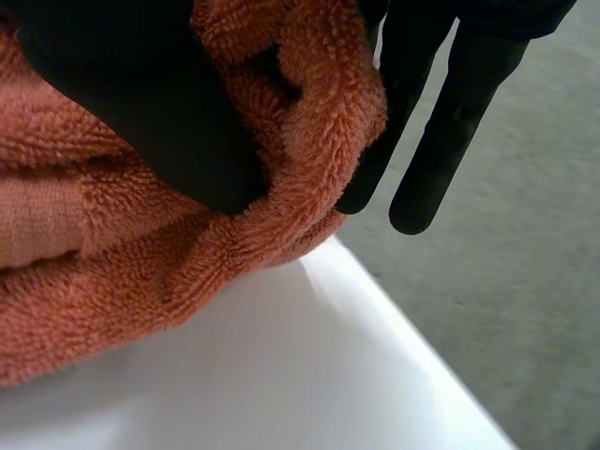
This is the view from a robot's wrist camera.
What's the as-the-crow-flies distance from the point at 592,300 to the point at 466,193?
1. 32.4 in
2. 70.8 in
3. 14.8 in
3
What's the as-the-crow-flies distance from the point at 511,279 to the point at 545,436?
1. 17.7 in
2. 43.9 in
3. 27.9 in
1
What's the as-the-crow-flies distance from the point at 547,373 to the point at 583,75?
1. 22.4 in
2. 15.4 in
1
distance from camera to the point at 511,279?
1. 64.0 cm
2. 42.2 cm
1
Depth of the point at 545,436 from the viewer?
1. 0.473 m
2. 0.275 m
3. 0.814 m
3
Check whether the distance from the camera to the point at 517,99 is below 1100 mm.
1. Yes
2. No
1
